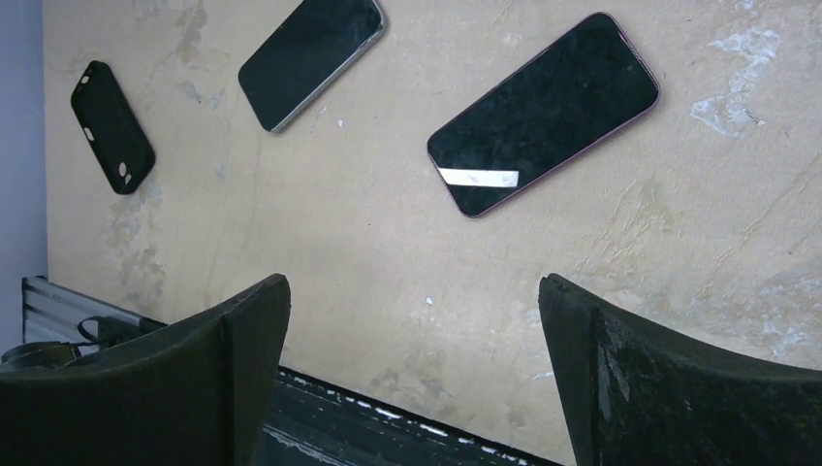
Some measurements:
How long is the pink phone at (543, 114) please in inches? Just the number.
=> 5.7
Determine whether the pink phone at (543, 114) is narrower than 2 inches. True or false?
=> false
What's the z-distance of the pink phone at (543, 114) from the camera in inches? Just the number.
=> 10.8
